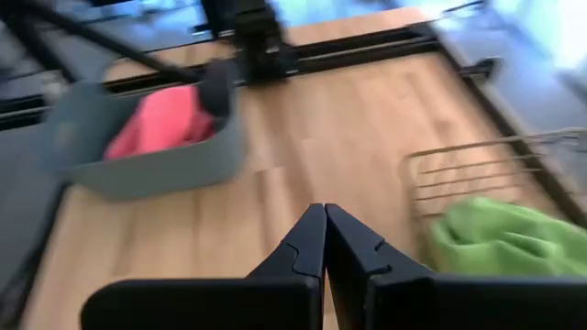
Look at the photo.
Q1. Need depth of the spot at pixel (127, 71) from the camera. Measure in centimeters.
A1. 66.5 centimeters.

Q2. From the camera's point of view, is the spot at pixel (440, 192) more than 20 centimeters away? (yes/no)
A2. yes

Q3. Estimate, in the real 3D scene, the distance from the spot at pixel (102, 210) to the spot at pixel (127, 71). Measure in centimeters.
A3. They're about 34.8 centimeters apart.

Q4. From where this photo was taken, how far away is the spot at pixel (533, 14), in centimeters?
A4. Looks like 217.3 centimeters.

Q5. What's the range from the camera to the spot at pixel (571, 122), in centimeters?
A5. Approximately 157.9 centimeters.

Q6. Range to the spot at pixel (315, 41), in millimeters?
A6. 679 millimeters, roughly.

